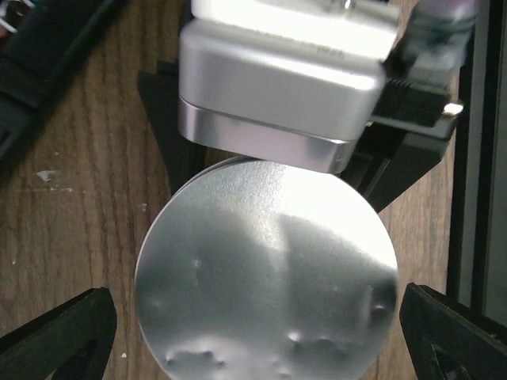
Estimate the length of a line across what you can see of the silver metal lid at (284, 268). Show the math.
Physical size ≈ 8.0 cm
Opposite edges: (137, 268), (396, 268)
Size in the image = 396 - 137 = 259 px
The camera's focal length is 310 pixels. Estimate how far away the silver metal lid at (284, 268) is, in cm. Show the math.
Distance from the camera = focal length × physical size / size in the image = 310 × 8.0 / 259 = 9.6 cm
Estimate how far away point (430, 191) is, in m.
0.202
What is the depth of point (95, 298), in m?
0.085
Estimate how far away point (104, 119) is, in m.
0.191
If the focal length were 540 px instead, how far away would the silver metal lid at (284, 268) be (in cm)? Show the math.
Distance from the camera = focal length × physical size / size in the image = 540 × 8.0 / 259 = 16.7 cm
